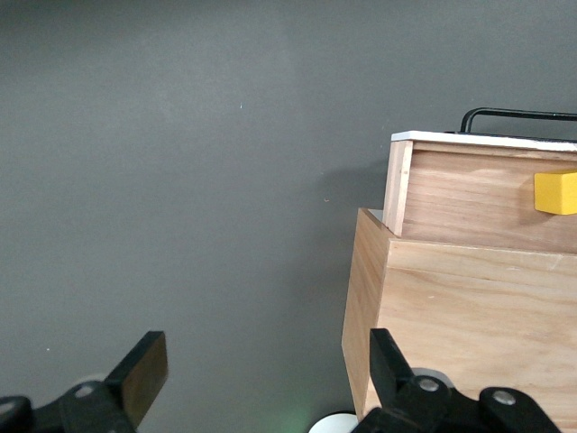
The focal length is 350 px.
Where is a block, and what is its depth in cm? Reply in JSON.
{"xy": [555, 187], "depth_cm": 42.1}
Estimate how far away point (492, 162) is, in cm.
44.9
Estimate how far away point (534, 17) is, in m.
0.528
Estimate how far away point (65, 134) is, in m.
0.580
